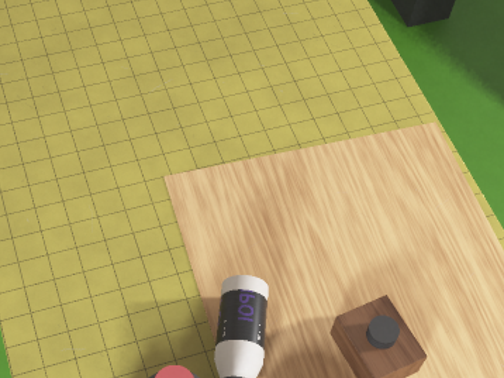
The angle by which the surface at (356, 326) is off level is 0°.
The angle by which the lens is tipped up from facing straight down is 36°.
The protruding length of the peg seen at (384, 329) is 13 mm.
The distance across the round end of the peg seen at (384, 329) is 27 mm.
